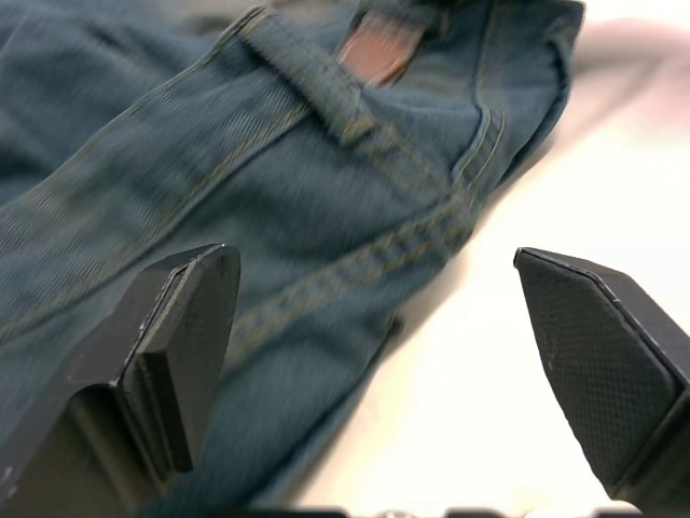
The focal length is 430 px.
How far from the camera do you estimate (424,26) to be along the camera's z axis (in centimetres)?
24.1

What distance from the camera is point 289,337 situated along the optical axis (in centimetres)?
13.4

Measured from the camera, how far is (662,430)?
0.06 metres

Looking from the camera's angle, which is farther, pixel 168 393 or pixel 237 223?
pixel 237 223

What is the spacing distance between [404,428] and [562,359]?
0.06 meters

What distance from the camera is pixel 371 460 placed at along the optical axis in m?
0.13

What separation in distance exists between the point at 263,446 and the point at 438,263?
0.288 feet

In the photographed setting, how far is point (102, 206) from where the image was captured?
13.9 centimetres

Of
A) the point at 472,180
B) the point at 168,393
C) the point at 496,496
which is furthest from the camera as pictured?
the point at 472,180

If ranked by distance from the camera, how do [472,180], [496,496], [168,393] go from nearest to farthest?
[168,393] < [496,496] < [472,180]

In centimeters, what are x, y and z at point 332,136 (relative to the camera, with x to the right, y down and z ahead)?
(-0.4, -4.2, 15.0)

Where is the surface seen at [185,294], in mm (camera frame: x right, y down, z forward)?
(-26, 6, 70)

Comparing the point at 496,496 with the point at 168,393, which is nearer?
the point at 168,393

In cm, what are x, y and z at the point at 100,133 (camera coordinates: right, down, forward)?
(-8.2, -4.2, 14.2)

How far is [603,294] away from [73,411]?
0.268 feet

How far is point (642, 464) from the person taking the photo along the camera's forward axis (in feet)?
0.21

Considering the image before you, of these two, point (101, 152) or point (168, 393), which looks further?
point (101, 152)

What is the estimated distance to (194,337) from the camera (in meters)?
0.07

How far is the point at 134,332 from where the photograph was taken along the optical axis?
0.204 ft

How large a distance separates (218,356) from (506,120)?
172 millimetres

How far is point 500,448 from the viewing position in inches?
5.17

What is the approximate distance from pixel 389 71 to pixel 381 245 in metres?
0.12

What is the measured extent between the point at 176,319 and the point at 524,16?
261 millimetres
